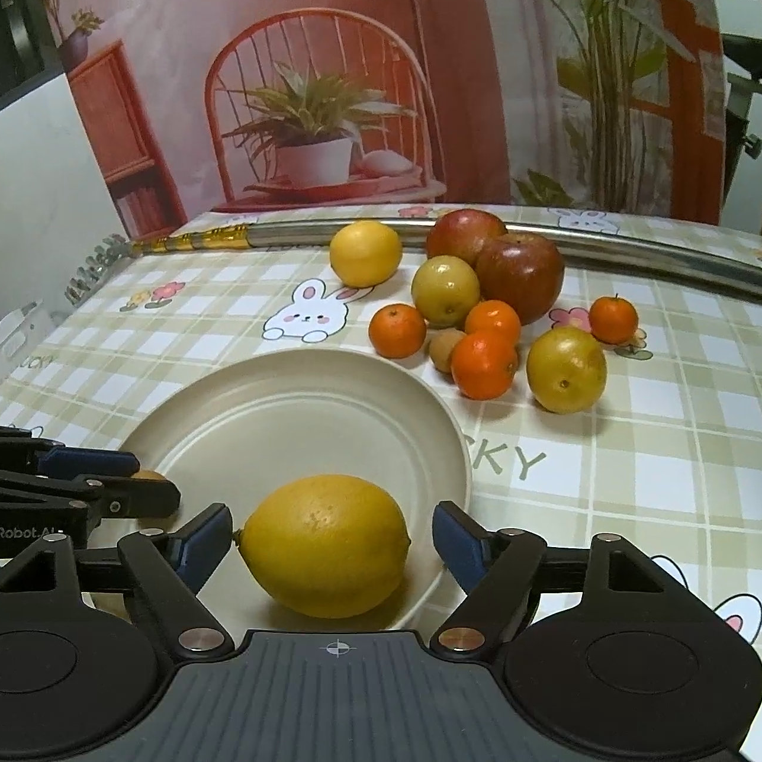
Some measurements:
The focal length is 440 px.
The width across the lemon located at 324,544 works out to 2.0 in.
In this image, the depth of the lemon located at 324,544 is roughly 4.9 in.
